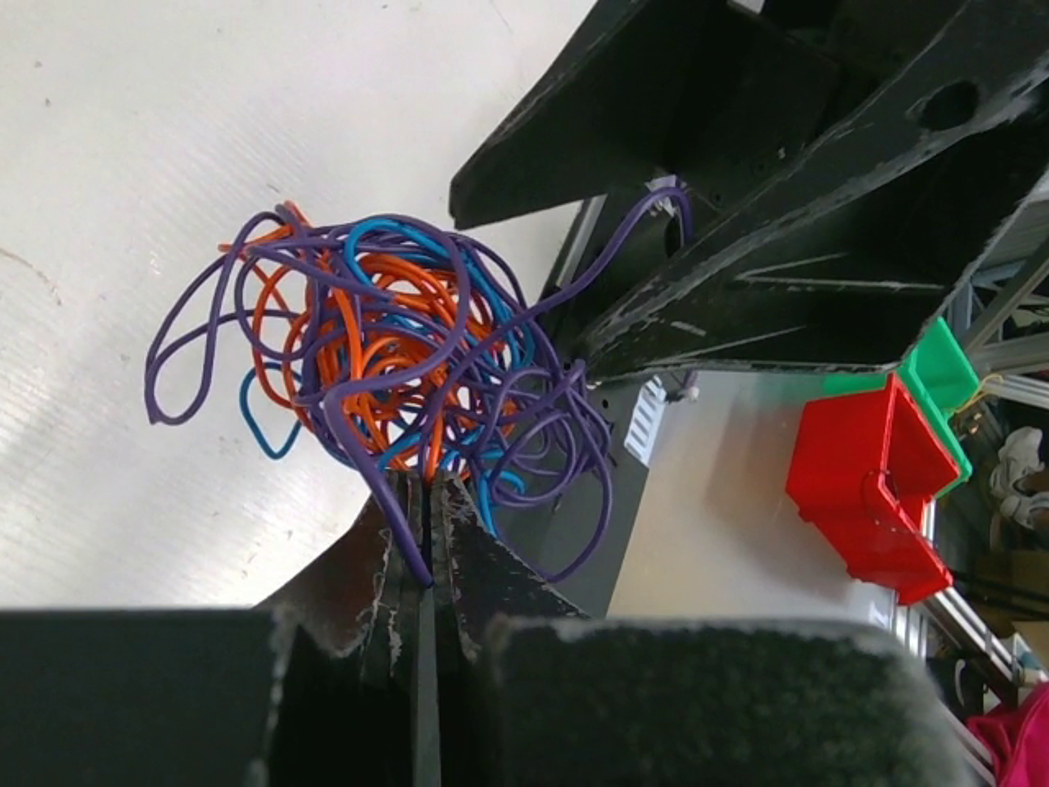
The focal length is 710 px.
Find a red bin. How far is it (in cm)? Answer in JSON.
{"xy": [872, 468], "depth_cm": 56.9}
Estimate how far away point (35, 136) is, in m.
0.289
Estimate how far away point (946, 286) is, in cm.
15.2
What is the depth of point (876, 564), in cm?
64.0
